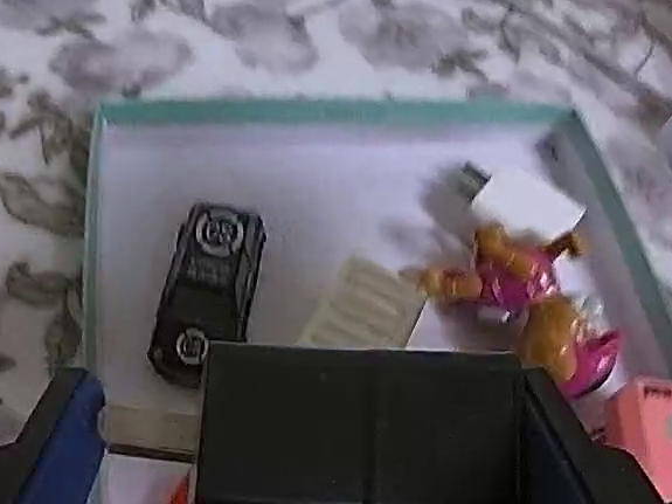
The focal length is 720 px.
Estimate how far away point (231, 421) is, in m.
0.10
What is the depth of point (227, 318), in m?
0.25
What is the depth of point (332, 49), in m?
0.38
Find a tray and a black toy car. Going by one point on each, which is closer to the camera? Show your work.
Tray: at (341, 179), depth ≈ 32.5 cm
Black toy car: at (212, 280), depth ≈ 25.1 cm
Compare the depths: 25.1 < 32.5
Closer to the camera: black toy car
